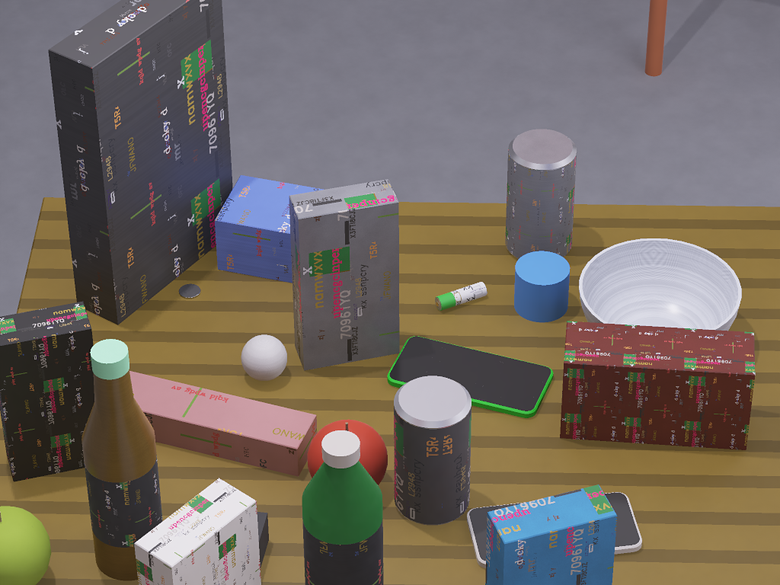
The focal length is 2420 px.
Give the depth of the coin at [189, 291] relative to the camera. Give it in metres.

around 2.35 meters

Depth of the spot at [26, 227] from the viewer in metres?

around 3.64 meters

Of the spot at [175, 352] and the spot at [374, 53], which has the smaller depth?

the spot at [175, 352]

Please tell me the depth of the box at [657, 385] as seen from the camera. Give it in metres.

around 2.13 meters

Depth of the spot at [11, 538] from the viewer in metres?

around 2.00 meters

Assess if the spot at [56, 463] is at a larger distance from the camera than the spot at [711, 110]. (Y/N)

N

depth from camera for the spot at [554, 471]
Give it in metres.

around 2.15 meters

